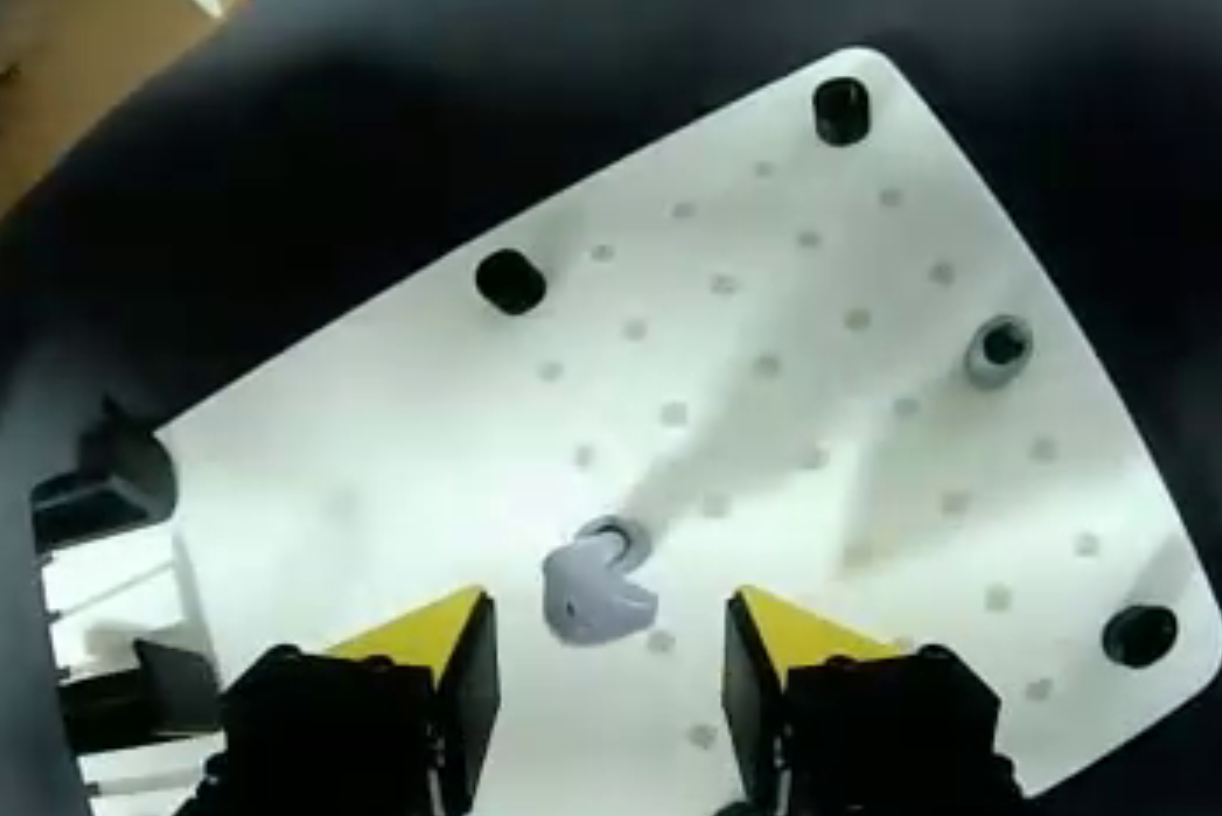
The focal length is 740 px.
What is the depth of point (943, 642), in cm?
11.7
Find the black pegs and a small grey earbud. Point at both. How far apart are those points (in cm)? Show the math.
Black pegs: at (1139, 639), depth ≈ 10.0 cm
Small grey earbud: at (596, 586), depth ≈ 11.0 cm
Offset in the image plane ≈ 9.5 cm
Depth offset = 11.0 - 10.0 = 1.0 cm
Total distance = sqrt(offset in the image plane^2 + depth offset^2) = sqrt(9.5^2 + 1.0^2) = 9.6 cm
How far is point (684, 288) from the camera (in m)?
0.154
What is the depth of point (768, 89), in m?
0.164
